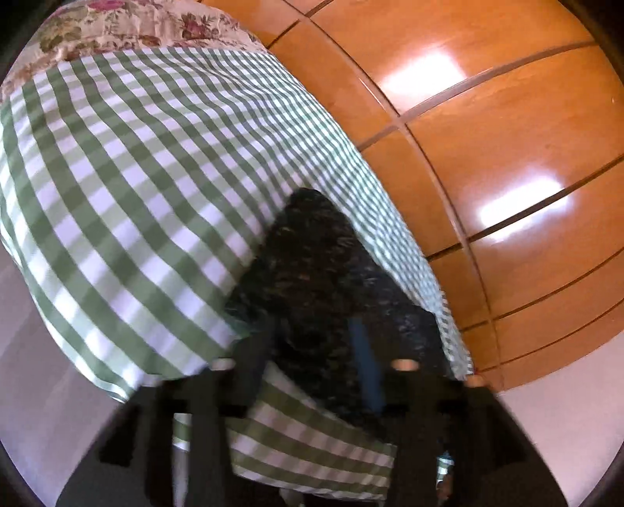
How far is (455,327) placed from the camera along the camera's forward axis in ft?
2.352

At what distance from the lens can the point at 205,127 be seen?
185 millimetres

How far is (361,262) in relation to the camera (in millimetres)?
264

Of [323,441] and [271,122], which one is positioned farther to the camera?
[271,122]

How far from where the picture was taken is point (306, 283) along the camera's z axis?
0.193m

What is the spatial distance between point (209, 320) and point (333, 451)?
161 millimetres

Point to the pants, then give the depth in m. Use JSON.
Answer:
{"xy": [327, 273], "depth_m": 0.215}

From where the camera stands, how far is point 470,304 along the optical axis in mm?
734

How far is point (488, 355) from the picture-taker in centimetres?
83.6

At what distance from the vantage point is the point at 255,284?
16.5 cm

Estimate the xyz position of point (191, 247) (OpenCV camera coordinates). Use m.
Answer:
(-0.079, -0.010, 0.145)

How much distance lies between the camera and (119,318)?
96 mm

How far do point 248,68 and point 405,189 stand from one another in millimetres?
483

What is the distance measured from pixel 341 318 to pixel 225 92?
0.957 feet

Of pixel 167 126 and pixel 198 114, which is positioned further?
pixel 198 114

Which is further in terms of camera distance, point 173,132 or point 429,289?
point 429,289

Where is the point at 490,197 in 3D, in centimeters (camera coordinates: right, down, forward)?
(48.9, -17.6, 50.5)

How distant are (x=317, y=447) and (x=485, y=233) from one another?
0.699 m

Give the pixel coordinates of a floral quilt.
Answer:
[116, 27]

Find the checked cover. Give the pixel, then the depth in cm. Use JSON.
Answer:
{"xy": [129, 187], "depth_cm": 11.7}
